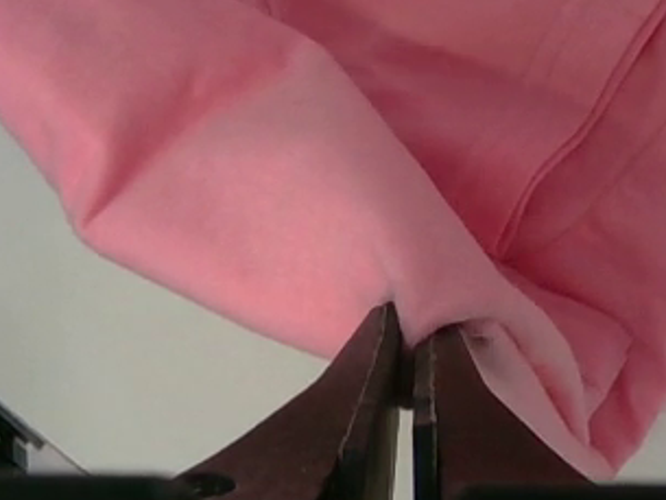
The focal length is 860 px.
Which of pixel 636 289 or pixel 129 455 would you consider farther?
pixel 129 455

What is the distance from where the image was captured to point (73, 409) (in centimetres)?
50.7

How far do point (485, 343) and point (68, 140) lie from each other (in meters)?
0.11

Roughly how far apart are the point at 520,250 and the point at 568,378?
0.10 metres

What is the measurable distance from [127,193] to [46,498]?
16.4 centimetres

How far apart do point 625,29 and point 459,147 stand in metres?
0.07

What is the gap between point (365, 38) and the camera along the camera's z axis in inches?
11.50

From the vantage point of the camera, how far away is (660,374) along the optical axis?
260 millimetres

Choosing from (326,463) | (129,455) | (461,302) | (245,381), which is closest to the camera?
(326,463)

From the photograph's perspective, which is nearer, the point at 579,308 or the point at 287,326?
the point at 287,326

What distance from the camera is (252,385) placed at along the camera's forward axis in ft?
1.31

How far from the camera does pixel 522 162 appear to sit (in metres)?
0.26

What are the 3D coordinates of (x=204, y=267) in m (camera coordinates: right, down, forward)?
(-0.026, 0.004, 0.182)

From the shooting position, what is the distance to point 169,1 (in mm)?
210

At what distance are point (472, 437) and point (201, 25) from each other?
144mm

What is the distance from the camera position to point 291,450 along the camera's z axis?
3.46 inches

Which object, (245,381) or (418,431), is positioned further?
(245,381)

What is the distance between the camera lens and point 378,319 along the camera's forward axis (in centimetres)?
13.9

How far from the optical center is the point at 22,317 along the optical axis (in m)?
0.51

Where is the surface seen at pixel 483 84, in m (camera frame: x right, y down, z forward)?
(0.048, -0.053, 0.269)

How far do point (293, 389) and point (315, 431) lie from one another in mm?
294

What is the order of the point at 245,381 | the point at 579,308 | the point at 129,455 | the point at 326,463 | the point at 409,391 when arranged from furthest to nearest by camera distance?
the point at 129,455 > the point at 245,381 > the point at 579,308 > the point at 409,391 > the point at 326,463

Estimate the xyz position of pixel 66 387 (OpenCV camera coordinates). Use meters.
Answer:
(-0.148, 0.077, 0.505)
